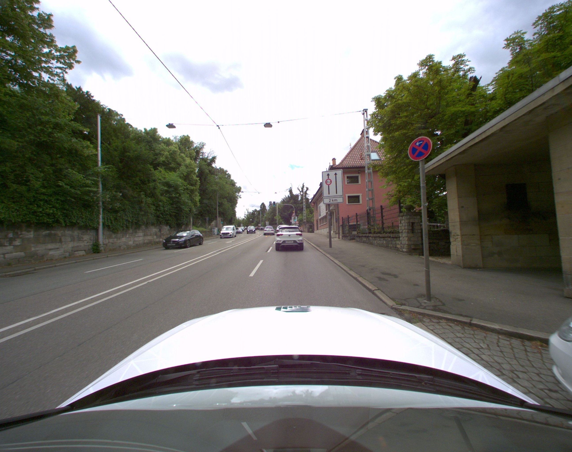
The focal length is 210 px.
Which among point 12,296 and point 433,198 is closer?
point 12,296

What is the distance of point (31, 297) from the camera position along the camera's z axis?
16.3 ft

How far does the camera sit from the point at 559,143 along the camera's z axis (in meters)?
3.60

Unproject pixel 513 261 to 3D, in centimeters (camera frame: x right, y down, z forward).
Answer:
(645, 105, 618)

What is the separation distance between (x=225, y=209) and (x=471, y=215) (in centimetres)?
4267

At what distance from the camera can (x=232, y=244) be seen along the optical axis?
58.6 feet

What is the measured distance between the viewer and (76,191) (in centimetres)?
1116

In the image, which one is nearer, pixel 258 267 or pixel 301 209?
pixel 258 267

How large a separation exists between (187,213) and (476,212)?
25.6m

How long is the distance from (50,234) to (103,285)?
28.8 ft

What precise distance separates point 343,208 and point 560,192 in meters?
16.7

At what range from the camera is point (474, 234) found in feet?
20.3

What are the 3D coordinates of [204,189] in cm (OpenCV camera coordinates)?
(-1724, -687, 4288)

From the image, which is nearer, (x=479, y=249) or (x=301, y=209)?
(x=479, y=249)

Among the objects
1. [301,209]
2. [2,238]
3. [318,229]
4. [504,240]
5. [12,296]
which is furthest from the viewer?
[301,209]

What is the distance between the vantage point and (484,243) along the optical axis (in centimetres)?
635

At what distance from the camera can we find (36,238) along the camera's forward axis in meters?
10.3

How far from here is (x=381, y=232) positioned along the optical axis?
38.4 ft

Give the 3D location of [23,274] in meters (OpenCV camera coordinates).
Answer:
(-10.33, 1.88, 8.29)

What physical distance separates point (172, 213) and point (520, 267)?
79.7ft

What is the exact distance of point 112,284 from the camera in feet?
19.2

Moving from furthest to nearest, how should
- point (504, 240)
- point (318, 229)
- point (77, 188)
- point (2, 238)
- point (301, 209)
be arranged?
point (301, 209)
point (318, 229)
point (77, 188)
point (2, 238)
point (504, 240)

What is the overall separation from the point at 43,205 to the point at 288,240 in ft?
40.0
